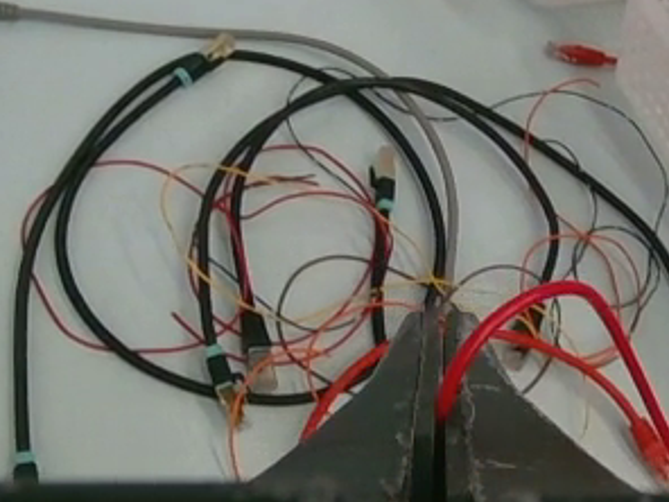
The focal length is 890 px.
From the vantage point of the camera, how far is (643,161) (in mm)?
586

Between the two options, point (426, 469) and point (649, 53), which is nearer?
point (426, 469)

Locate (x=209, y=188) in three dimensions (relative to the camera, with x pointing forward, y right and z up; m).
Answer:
(0.497, -0.067, 0.034)

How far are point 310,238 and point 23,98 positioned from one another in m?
0.19

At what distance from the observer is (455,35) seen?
24.50 inches

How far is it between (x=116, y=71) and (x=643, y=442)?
380 mm

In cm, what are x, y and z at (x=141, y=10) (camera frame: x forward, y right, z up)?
(58.9, -12.4, 15.6)

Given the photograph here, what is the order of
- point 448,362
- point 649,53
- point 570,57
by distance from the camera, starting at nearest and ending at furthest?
point 448,362 → point 649,53 → point 570,57

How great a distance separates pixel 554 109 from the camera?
1.961 feet

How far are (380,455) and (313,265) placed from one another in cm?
41.8

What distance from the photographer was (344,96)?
0.57 metres

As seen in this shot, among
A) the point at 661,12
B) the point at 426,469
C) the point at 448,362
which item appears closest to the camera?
the point at 426,469

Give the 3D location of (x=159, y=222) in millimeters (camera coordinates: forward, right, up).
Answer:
(506, -95, 16)

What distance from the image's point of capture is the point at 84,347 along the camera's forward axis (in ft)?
1.52

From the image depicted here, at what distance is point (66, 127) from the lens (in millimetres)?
532

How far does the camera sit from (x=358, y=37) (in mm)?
606

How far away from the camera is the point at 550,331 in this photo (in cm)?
50.1

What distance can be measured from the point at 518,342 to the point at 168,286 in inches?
7.58

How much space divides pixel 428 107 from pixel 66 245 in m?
0.24

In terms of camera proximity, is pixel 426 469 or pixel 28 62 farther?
pixel 28 62

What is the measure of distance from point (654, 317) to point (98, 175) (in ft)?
1.10

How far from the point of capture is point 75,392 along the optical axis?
17.70 inches
